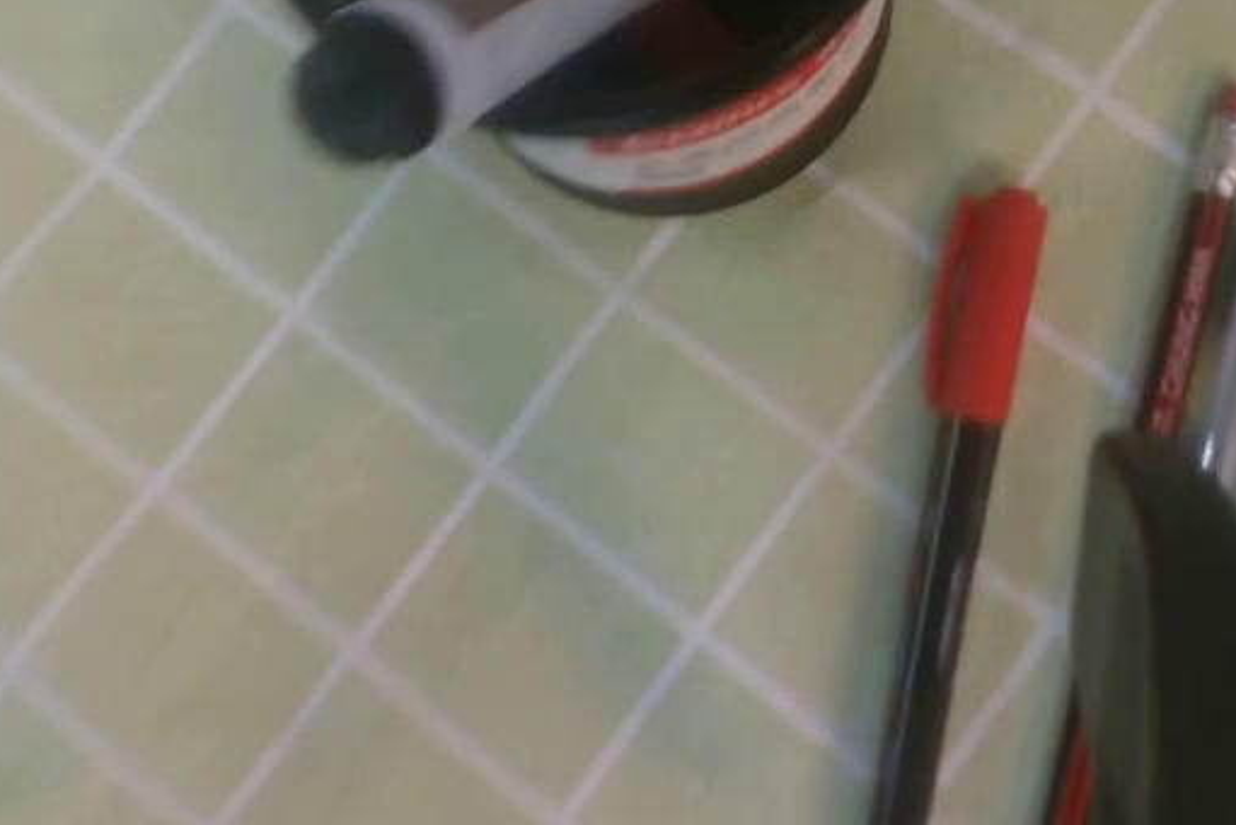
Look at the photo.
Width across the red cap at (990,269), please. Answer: 1.6cm
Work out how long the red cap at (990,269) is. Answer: 4.1cm
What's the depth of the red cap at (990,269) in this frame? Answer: 25.7cm
